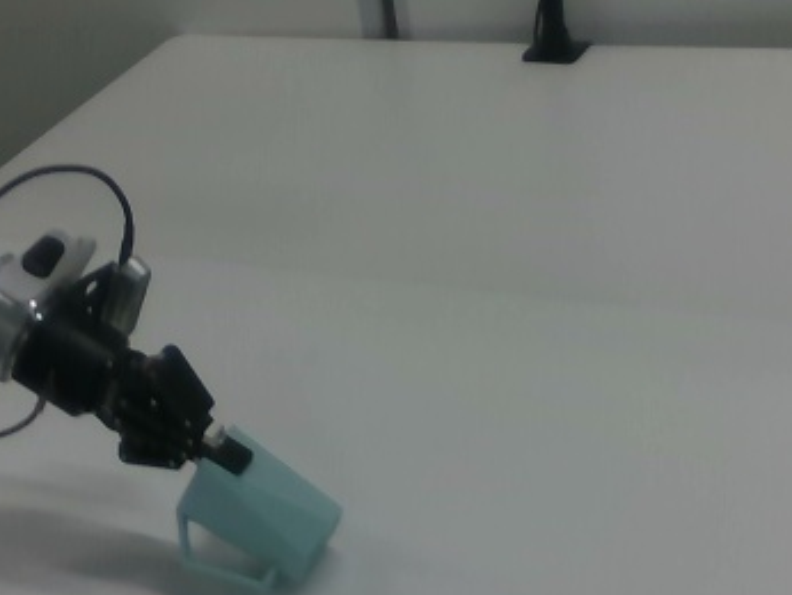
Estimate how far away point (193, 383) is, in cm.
101.0
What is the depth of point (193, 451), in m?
1.036
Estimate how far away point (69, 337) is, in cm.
101.0
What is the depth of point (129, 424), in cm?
103.4
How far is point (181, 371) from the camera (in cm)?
100.3
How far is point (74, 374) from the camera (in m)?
1.006
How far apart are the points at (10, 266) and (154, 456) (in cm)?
17.8
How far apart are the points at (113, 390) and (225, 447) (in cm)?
9.4
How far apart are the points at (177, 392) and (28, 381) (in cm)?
11.5
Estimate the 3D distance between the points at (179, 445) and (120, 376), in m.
0.068
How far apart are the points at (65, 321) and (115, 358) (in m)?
0.047
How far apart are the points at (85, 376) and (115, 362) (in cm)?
2.4
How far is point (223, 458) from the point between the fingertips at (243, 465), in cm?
1.9
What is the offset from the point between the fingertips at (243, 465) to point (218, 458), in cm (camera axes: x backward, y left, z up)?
1.0, 1.8, 0.6
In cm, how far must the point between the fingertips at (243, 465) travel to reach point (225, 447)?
2.3
